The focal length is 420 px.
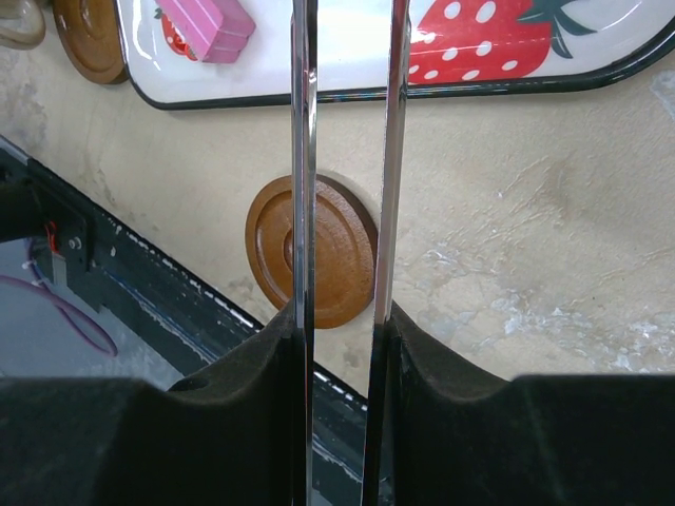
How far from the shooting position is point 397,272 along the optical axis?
265 millimetres

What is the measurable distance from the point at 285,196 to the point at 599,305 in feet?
0.645

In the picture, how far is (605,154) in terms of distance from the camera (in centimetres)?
18.9

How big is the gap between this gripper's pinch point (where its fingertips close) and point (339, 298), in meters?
0.132

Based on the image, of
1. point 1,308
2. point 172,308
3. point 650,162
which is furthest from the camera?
point 1,308

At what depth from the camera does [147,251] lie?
399 mm

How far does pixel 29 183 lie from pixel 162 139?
0.767 feet

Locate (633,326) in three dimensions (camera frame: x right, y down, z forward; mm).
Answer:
(144, 34, 204)

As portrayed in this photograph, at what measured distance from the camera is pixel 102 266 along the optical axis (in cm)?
44.4

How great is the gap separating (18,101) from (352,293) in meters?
0.449

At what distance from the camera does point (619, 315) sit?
206 millimetres

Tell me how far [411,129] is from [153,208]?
26.0 centimetres

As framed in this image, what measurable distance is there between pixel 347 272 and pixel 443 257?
6.3 cm

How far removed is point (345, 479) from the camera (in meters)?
0.335

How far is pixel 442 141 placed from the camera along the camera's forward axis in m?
0.227

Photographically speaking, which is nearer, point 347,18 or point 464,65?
point 464,65

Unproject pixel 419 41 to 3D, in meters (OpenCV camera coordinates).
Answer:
(0.039, -0.113, 0.214)

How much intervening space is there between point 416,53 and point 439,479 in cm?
21.0

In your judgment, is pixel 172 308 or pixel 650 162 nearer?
pixel 650 162

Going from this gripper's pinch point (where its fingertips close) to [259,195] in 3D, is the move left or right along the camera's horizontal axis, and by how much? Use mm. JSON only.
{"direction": "left", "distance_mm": 58}

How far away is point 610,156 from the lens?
189mm

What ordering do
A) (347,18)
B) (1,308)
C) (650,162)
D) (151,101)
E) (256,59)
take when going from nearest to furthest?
(650,162)
(347,18)
(256,59)
(151,101)
(1,308)

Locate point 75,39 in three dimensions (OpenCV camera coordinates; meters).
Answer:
(-0.231, -0.188, 0.352)

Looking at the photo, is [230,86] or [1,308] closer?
[230,86]

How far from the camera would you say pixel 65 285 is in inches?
19.70

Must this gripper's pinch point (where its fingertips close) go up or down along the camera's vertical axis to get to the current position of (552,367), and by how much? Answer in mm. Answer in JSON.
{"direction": "down", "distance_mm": 45}

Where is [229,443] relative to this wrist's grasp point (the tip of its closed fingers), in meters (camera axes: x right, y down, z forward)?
(-0.014, 0.008, -0.097)
